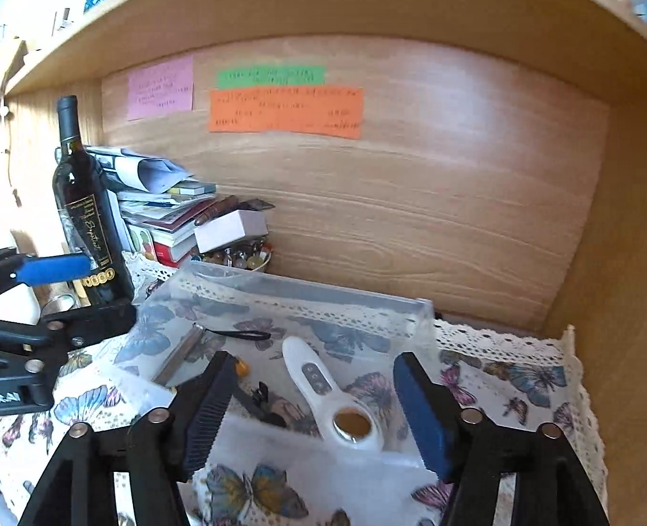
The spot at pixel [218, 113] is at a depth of 13.5 in.
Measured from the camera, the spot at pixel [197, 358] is 10.5 in away.
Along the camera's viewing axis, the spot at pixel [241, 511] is 5.6 in out.
